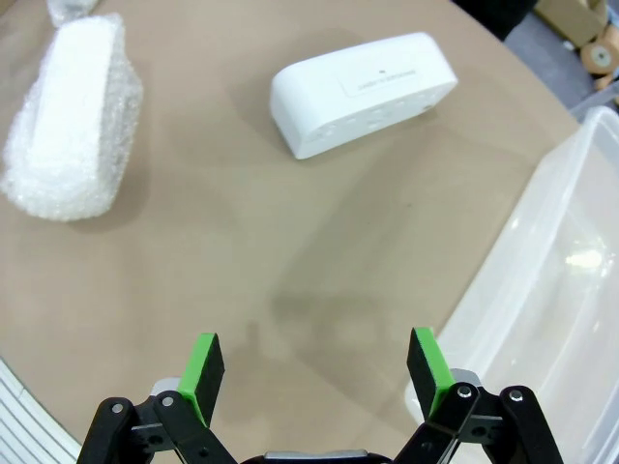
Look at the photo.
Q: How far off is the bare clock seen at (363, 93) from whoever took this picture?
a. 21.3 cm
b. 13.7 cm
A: a
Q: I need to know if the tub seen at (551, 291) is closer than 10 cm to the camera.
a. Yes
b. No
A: b
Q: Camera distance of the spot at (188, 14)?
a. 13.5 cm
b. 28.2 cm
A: b
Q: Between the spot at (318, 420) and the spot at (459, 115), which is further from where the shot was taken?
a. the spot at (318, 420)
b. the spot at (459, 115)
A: b
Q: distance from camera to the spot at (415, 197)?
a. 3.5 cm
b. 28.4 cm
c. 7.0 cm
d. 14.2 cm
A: b
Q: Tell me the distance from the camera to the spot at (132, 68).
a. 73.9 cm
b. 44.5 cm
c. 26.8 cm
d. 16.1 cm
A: c
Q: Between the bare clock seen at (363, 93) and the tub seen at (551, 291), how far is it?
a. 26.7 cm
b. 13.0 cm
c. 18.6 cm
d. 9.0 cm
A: a
